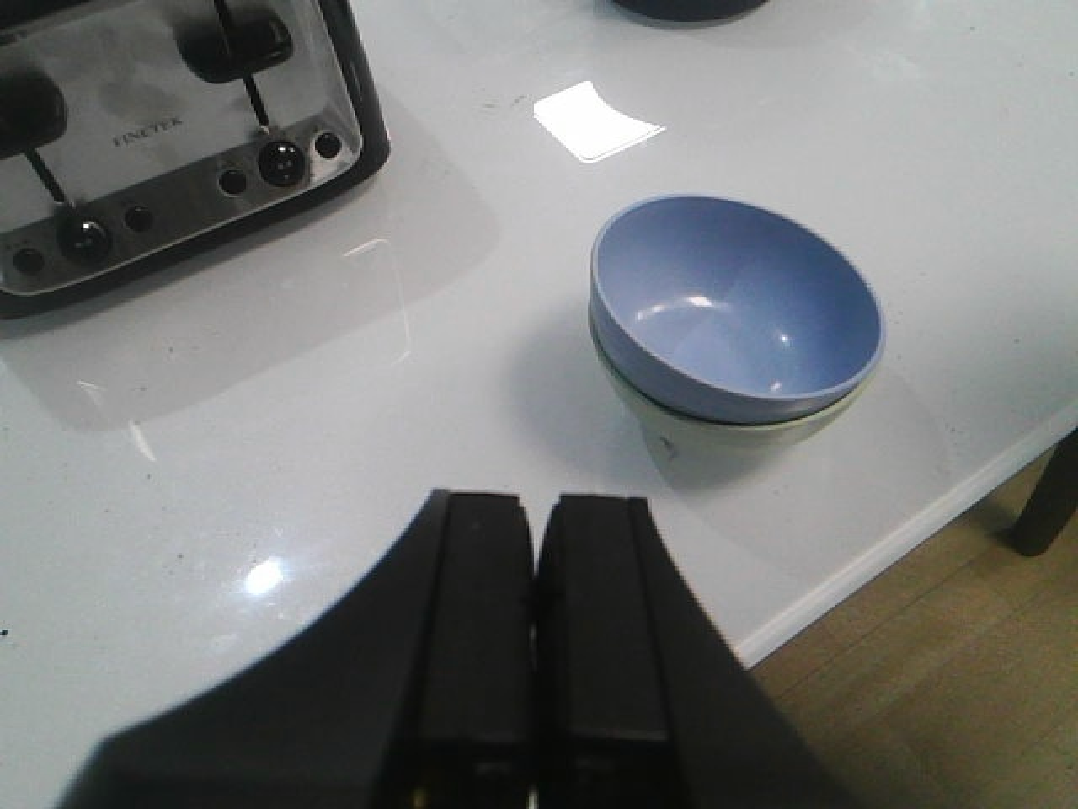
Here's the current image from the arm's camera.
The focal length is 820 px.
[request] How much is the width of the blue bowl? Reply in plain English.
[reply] The real-world width of the blue bowl is close to 132 mm.
